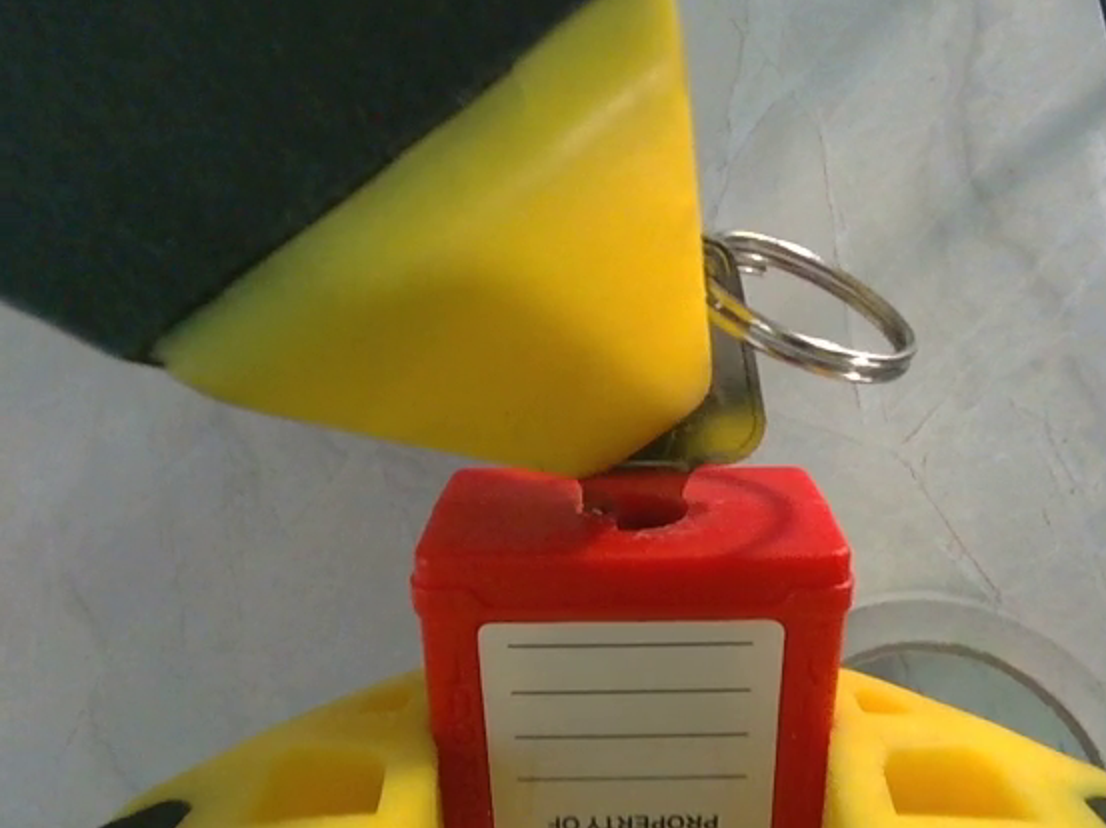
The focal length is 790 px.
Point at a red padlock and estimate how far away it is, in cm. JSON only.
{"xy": [633, 681], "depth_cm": 6.8}
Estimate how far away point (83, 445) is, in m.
0.365
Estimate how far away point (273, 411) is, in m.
0.044
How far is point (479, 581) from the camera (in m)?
0.065
